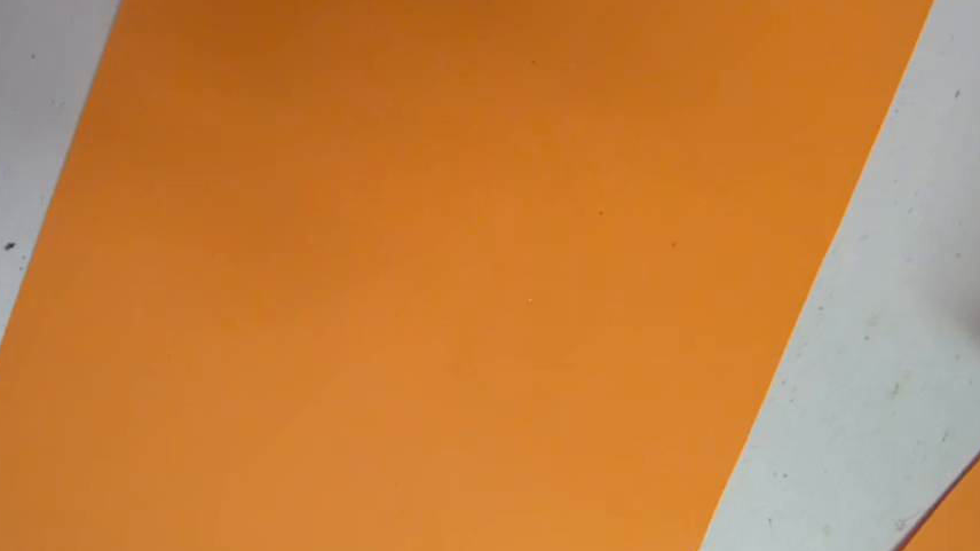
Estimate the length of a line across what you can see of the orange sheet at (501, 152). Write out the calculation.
Actual size ≈ 20.7 cm
Endpoints: (119, 14), (816, 266)
Apparent size = √((816 − 119)² + (266 − 14)²) = 741 px
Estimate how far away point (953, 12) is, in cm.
24.9
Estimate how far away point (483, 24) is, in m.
0.190
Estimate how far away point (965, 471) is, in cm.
30.4
